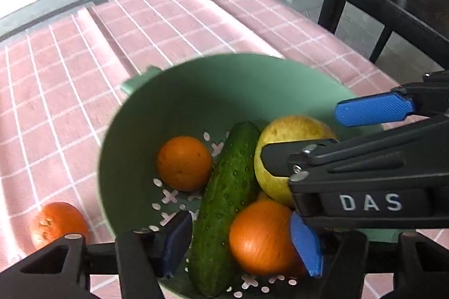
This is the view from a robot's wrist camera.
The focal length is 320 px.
* **real distance the big yellow-green fruit @ (297,127) to the cucumber @ (231,190):** 2.5 inches
* **the big yellow-green fruit @ (297,127) distance from lens:** 8.2 inches
* **the orange @ (184,159) breadth:** 1.7 inches
* **measured distance the orange @ (184,159) to the green bowl @ (198,98):** 2.2 inches
* **the green bowl @ (198,98) depth from viewpoint:** 10.3 inches
* **the orange @ (184,159) camera depth:** 9.3 inches
